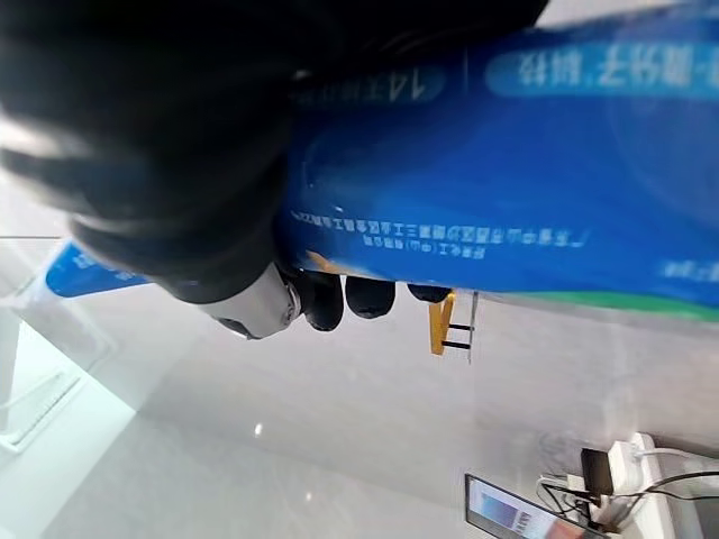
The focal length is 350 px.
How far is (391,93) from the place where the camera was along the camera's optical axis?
69 millimetres

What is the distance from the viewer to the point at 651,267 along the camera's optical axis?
62 millimetres

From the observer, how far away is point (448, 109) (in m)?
0.06

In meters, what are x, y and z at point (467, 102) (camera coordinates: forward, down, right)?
(0.062, -0.032, 0.022)

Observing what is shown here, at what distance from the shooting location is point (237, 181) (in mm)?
65

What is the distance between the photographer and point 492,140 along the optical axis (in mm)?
62

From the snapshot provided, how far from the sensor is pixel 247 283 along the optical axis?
8.9 centimetres

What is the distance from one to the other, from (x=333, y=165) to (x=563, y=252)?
0.05m

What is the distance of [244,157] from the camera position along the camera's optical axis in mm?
63

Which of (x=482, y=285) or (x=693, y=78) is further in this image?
(x=482, y=285)

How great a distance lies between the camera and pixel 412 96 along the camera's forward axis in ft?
0.22

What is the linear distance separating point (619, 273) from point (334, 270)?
2.44 inches

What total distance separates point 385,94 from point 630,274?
5.6 centimetres

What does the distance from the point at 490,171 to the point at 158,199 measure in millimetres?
57

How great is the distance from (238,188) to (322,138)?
0.02 m

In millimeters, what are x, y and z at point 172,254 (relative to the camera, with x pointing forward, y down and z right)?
(67, -6, -32)

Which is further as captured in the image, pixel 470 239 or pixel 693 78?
pixel 470 239

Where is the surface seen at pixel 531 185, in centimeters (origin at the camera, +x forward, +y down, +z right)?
(6.3, -1.8, 3.3)

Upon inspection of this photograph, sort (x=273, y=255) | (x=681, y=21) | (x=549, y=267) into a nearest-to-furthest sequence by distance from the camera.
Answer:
(x=681, y=21)
(x=549, y=267)
(x=273, y=255)

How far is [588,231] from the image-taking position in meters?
0.06

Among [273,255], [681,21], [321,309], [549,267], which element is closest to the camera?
[681,21]

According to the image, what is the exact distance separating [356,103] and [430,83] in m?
0.01

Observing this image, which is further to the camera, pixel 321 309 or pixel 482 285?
pixel 321 309
